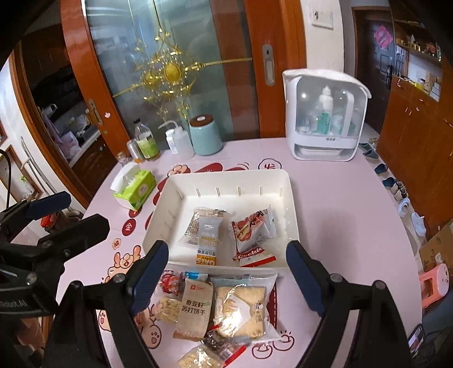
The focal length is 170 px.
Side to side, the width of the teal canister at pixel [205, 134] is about 10 centimetres.
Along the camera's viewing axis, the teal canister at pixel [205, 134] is 58 centimetres out.
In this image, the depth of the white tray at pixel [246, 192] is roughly 47 centimetres.
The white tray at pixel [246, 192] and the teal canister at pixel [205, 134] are 26 centimetres apart.
